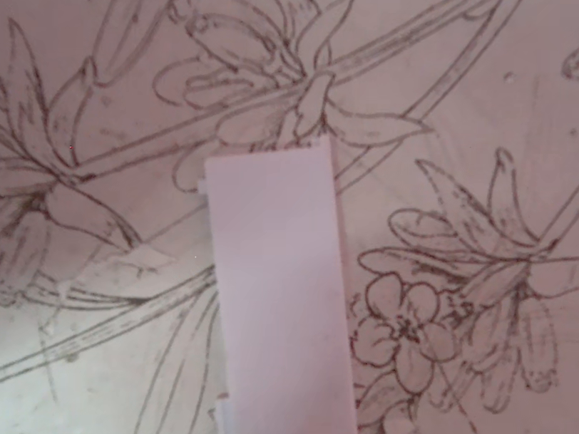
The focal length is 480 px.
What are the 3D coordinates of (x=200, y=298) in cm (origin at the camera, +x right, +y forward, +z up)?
(-1.7, 9.6, -1.5)

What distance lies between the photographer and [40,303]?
0.10m

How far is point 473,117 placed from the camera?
94mm

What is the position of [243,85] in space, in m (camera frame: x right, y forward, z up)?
(-0.008, 0.098, 0.023)

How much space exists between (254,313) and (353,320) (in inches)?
0.77

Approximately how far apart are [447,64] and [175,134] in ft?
0.18

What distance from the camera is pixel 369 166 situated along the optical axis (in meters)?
0.10

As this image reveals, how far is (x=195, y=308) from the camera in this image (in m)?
0.10

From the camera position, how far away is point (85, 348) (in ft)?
0.32

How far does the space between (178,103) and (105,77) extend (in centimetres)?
1.5

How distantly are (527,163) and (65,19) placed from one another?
93 mm

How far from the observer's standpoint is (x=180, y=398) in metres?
0.09

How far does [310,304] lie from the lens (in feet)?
0.31

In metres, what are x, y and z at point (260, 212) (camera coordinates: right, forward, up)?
(-0.005, 0.095, 0.000)

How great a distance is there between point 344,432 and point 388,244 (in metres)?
0.04

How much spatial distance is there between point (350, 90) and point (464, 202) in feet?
0.10

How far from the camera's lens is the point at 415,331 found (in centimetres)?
9.2

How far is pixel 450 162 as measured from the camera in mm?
94
